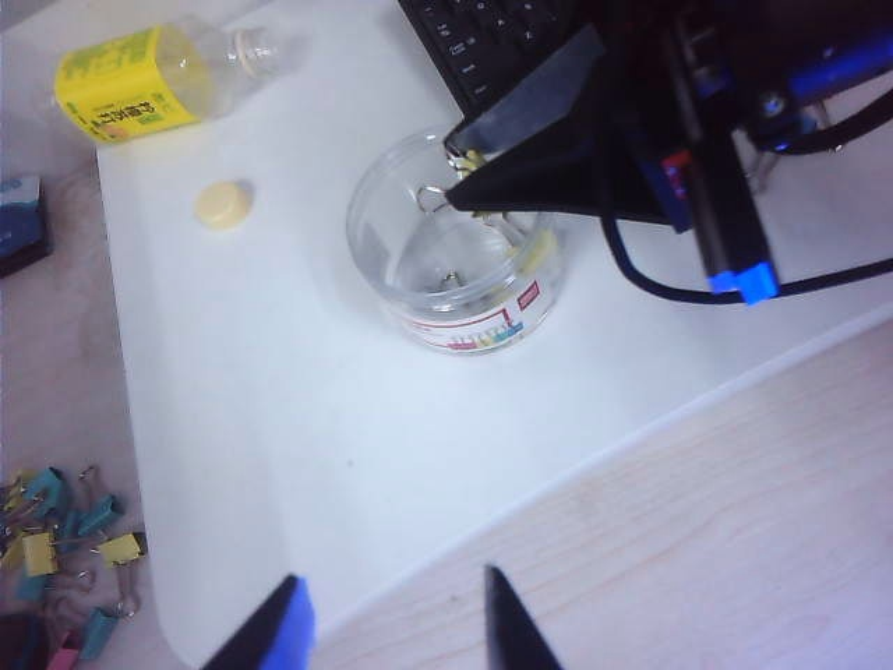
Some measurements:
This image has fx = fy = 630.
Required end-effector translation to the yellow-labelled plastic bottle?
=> It needs 192 millimetres to the left, 24 millimetres up and 400 millimetres forward.
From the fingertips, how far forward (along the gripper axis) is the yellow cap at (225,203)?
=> 344 millimetres.
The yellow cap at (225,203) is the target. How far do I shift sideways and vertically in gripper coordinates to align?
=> The sideways and vertical offset from the gripper's axis to the yellow cap at (225,203) is 148 millimetres to the left and 47 millimetres down.
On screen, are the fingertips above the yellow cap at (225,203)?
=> No.
